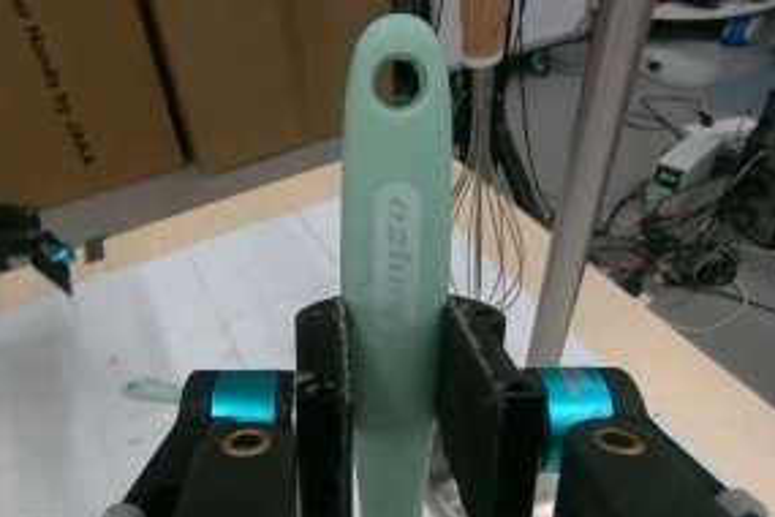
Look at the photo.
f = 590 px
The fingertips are 11.3 in off the table.
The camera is 14.7 in above the table.
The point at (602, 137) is 9.9 in above the table.
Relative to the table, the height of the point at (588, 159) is 9.5 in.
